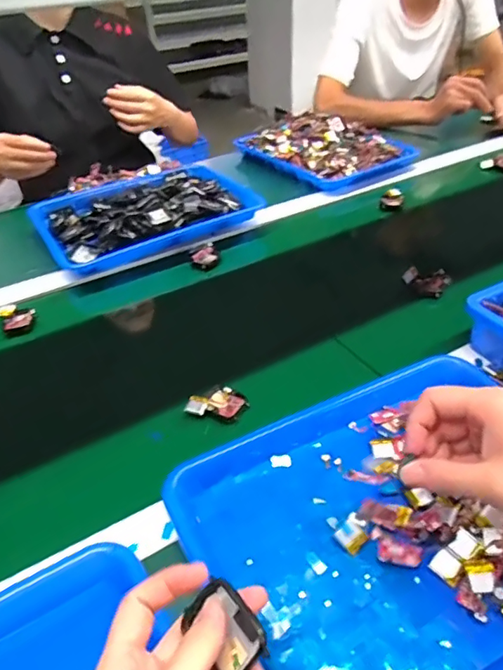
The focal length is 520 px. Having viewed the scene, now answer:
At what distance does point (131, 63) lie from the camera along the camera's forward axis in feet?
3.500

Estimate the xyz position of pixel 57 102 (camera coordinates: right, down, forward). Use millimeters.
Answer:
(-378, -455, 1007)

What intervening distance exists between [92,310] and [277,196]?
1.573ft

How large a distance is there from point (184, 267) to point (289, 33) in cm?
231.8

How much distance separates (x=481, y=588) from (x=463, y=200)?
112.8 cm

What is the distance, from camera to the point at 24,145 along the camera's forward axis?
33.76 inches

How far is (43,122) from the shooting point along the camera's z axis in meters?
1.005

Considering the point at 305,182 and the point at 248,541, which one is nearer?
the point at 248,541

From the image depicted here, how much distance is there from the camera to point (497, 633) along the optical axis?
0.349 m

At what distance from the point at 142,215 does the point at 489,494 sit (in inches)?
23.96

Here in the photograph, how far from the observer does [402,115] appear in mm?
1123

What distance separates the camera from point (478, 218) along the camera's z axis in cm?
131.9

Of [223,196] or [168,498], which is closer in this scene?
[168,498]

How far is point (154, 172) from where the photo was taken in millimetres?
967

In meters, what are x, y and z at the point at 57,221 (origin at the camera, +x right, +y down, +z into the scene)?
(-0.300, -0.175, 0.796)

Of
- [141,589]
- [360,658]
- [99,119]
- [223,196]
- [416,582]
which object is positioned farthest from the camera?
[99,119]

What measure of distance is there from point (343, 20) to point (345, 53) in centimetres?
6.4

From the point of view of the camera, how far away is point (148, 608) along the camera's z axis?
275 millimetres

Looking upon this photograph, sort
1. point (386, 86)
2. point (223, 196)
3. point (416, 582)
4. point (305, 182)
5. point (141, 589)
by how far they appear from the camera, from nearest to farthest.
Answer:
point (141, 589) → point (416, 582) → point (223, 196) → point (305, 182) → point (386, 86)

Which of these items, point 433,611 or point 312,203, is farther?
point 312,203

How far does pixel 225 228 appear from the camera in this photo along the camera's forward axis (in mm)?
815

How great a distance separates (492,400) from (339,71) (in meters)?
1.095

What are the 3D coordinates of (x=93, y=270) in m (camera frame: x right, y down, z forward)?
(-0.219, -0.090, 0.712)
